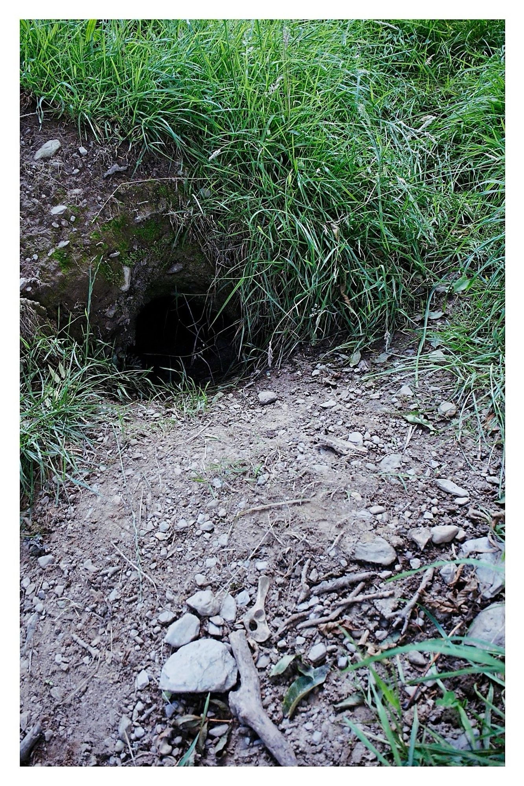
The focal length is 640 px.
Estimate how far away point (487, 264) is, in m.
1.311
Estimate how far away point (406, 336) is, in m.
1.321
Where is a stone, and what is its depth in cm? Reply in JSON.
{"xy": [199, 669], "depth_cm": 91.2}
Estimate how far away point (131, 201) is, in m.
1.354
